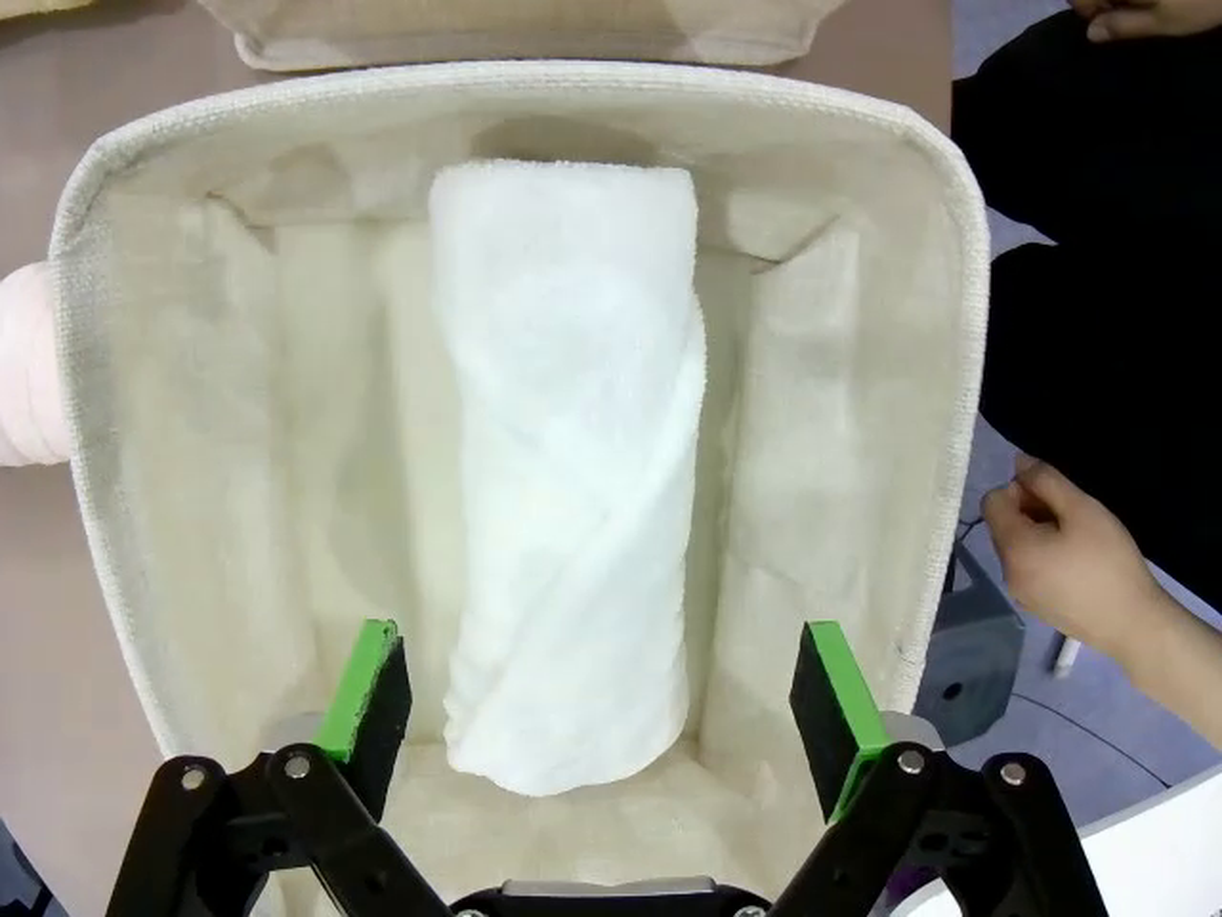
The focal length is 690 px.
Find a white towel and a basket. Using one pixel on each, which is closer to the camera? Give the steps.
White towel: pixel (568, 459), depth: about 18.6 cm
Basket: pixel (957, 384), depth: about 16.4 cm
Compare the depths: 16.4 < 18.6
Closer: basket
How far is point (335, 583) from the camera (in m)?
0.275
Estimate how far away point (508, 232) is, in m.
0.166
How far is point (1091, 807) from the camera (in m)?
1.620
